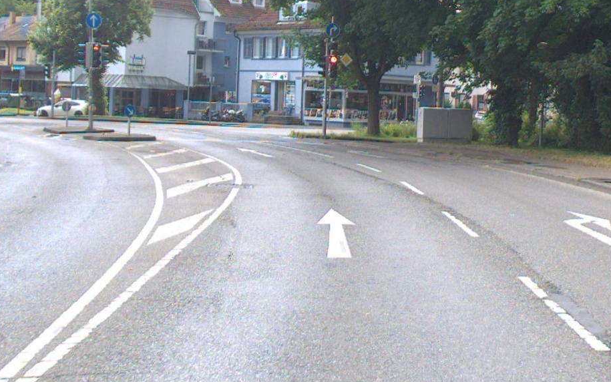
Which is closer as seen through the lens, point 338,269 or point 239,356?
point 239,356

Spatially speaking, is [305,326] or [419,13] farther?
[419,13]

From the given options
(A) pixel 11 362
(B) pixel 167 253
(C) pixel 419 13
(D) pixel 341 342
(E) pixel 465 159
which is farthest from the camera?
(C) pixel 419 13

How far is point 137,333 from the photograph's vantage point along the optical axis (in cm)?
732

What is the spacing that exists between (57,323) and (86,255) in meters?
3.43

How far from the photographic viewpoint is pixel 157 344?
700cm

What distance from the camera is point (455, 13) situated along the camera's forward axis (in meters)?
34.7

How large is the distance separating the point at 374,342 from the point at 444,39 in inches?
936

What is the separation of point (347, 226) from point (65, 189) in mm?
6921

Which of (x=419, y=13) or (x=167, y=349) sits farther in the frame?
(x=419, y=13)

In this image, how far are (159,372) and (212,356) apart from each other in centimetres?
40

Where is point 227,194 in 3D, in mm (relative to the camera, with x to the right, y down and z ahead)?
(-1257, 43, 17804)

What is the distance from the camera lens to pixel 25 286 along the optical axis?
9188 mm

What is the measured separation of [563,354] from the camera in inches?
264

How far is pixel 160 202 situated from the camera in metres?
16.7

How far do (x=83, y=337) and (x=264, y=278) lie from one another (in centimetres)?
265

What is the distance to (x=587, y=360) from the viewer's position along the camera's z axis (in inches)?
258

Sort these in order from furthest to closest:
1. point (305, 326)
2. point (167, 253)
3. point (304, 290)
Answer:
point (167, 253)
point (304, 290)
point (305, 326)

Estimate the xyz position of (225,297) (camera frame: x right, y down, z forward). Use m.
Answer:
(-0.62, 0.80, 8.68)

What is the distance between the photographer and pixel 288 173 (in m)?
23.4

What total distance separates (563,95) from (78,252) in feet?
68.9

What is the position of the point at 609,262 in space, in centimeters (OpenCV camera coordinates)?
(301, 68, 1055)

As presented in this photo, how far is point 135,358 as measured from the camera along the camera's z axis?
6.60 metres
